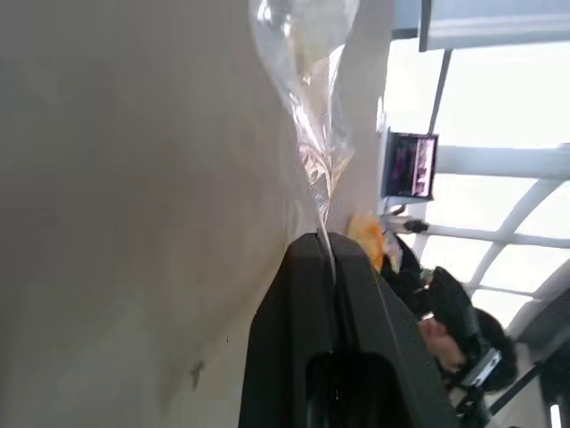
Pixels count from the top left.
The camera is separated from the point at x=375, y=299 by 6.7 centimetres.
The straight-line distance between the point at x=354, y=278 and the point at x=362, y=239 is 31.3 centimetres.
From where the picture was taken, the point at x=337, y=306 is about 6.9 centimetres away.
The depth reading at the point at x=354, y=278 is 7.1 centimetres.
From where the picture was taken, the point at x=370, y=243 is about 37.4 centimetres away.
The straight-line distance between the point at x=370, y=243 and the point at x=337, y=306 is 31.6 centimetres.
